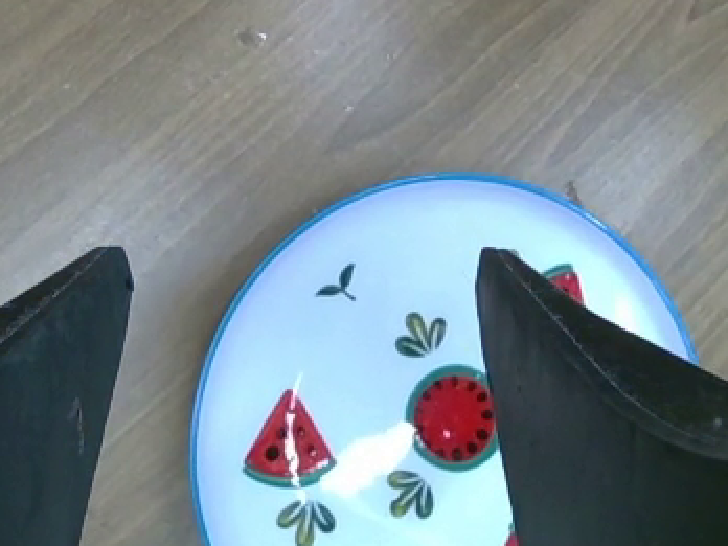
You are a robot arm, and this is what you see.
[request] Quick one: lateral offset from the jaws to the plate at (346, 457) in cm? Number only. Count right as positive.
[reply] 1.0
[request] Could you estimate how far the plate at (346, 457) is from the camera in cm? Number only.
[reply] 31.7
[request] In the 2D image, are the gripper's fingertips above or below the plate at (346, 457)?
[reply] above
